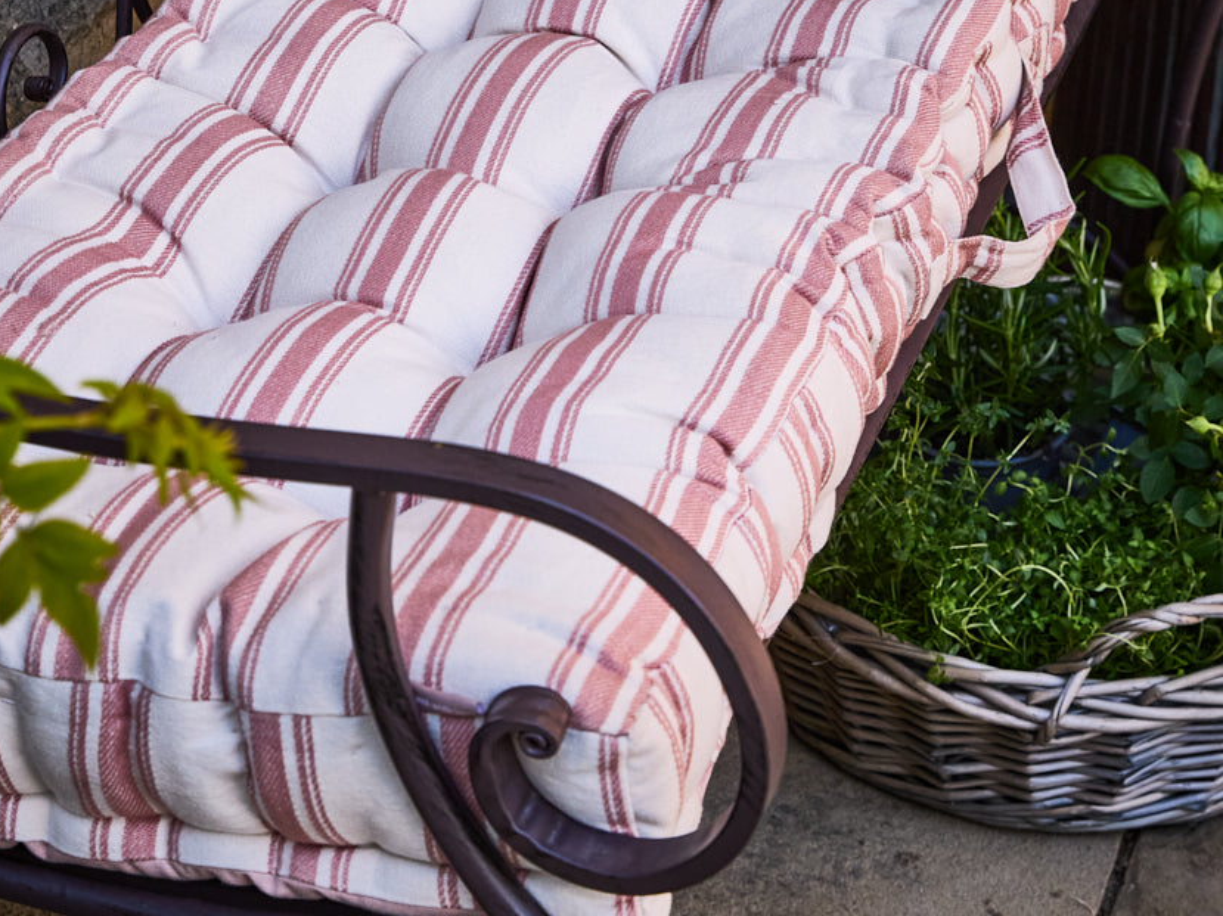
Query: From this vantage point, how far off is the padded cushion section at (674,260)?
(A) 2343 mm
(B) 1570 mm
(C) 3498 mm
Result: (B) 1570 mm
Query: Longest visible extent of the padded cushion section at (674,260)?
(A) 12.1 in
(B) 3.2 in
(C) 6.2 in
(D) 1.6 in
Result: (C) 6.2 in
